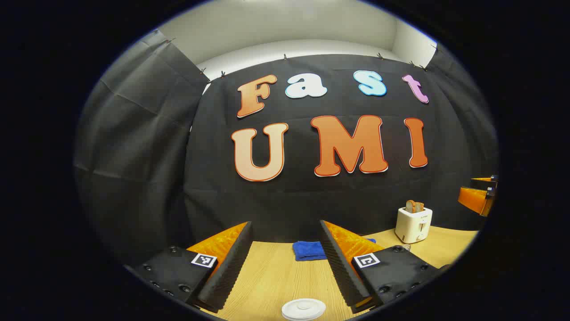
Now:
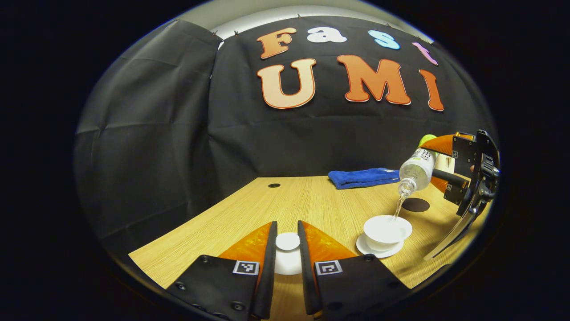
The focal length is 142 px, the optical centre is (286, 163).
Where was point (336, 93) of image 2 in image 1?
[307, 165]
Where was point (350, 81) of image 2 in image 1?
[321, 152]
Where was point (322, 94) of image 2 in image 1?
[292, 166]
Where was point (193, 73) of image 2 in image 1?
[173, 128]
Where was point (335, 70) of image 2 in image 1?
[308, 136]
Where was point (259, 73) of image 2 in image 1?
[233, 136]
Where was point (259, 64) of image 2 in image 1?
[235, 124]
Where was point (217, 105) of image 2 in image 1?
[193, 165]
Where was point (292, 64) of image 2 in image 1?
[264, 129]
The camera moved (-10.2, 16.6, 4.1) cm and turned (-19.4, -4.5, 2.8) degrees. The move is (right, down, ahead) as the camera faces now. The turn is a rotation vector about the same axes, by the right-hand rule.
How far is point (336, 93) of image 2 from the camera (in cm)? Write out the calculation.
Match in image 1: (307, 165)
Lens distortion: too large to triangulate
Depth ≈ 57.5 cm
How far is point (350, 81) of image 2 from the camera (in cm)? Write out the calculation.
Match in image 1: (321, 152)
Lens distortion: too large to triangulate
Depth ≈ 53.4 cm
